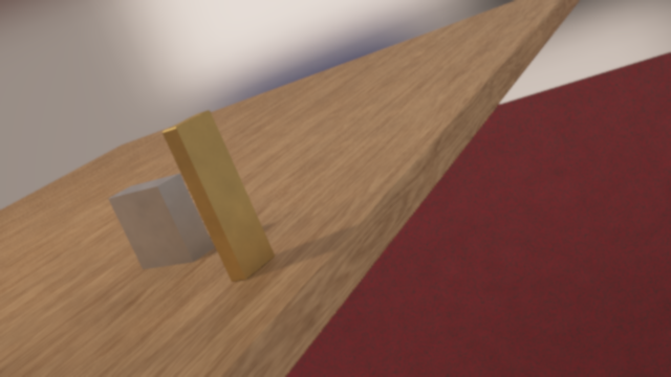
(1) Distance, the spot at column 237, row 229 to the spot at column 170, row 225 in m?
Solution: 0.12 meters.
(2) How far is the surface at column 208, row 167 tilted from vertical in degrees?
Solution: 0 deg.
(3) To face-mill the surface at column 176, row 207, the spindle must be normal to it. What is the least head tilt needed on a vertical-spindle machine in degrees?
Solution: 90 deg.
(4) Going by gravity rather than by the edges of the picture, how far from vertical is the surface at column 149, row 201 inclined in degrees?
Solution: 0 deg.
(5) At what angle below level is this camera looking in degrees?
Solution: 13 deg.
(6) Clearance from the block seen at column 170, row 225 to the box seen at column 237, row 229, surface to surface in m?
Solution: 0.09 meters.
